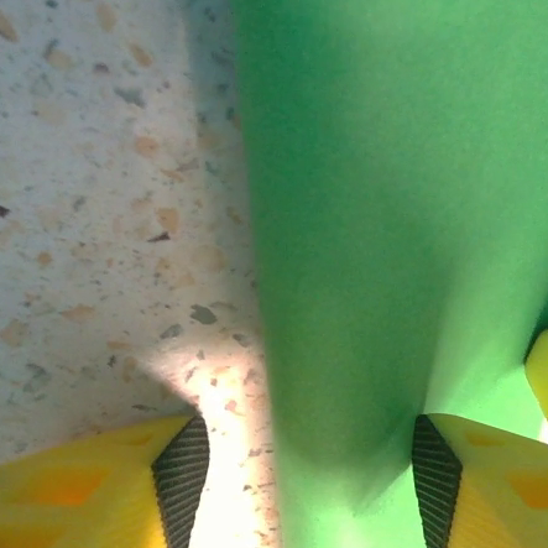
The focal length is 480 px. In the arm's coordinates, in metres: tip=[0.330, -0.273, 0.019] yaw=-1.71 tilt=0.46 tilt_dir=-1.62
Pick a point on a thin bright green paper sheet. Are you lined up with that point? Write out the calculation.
Thin bright green paper sheet: at (432, 108)
Spot straight below the gripper: (298, 425)
Offset right in the picture ≈ 0.024 m
Offset up in the picture ≈ 0.059 m
Picture right, in the arm's axes = (cos(yaw), sin(yaw)) = (cos(-1.71), sin(-1.71)) = (-0.139, -0.990)
Picture up, in the arm's axes = (-sin(yaw), cos(yaw)) = (0.990, -0.139)
Move = offset right · picture right + offset up · picture up = 0.024 · (-0.139, -0.990) + 0.059 · (0.990, -0.139) = (0.055, -0.032) m
Goal = tip + move = (0.330, -0.273) + (0.055, -0.032) = (0.385, -0.305) m
Length of the move = √(0.055² + (-0.032)²) = 0.064 m
Lined up (within 0.02 m)? 0.064 ≥ 0.02, so no
